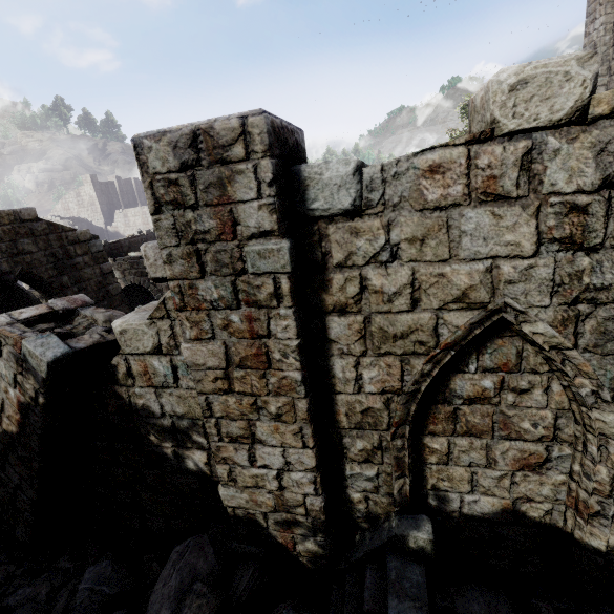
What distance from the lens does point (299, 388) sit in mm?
3462

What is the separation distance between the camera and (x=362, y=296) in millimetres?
3329

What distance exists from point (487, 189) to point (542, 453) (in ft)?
9.74

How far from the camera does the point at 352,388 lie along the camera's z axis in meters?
3.73

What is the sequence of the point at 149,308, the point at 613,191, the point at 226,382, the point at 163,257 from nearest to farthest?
the point at 613,191 < the point at 163,257 < the point at 226,382 < the point at 149,308

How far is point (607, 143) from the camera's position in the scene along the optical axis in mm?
2493

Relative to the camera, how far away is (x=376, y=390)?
3.67 meters

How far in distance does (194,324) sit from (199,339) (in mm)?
170

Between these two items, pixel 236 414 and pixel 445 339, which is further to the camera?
pixel 236 414

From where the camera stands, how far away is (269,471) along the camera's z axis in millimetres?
3970

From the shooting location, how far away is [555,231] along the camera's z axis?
2.77 meters

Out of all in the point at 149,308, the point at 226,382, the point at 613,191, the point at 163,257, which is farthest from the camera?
the point at 149,308

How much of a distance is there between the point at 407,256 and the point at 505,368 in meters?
1.64

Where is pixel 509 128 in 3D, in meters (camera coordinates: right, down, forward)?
(1.55, -1.37, 2.57)

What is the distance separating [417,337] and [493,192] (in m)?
1.44

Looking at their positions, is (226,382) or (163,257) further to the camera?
(226,382)

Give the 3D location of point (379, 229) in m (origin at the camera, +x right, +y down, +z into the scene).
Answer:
(0.66, -0.71, 3.06)

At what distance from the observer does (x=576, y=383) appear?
3.19 metres

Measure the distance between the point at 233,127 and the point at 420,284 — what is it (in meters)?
2.14

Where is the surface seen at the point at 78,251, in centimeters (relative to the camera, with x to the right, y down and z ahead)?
(-853, -208, 1223)

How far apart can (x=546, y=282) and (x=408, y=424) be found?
1952 mm

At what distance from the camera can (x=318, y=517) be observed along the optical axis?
4.01 metres

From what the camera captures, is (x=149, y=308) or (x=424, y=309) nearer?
(x=424, y=309)
